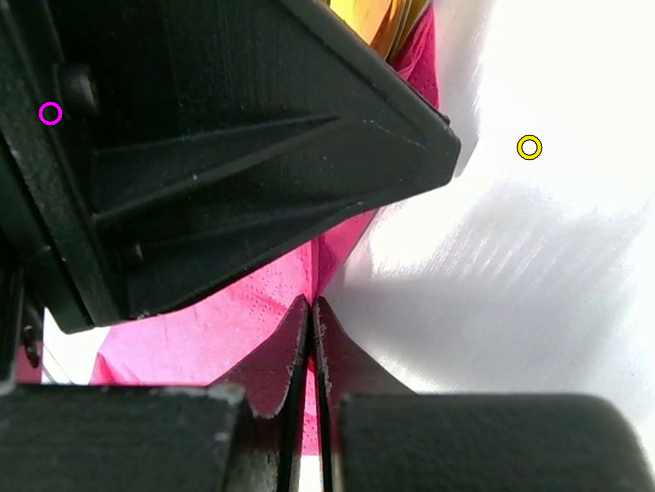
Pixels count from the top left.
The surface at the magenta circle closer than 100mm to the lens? yes
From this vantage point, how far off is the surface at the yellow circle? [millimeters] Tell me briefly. About 108mm from the camera.
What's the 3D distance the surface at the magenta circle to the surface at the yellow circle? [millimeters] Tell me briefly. About 95mm.
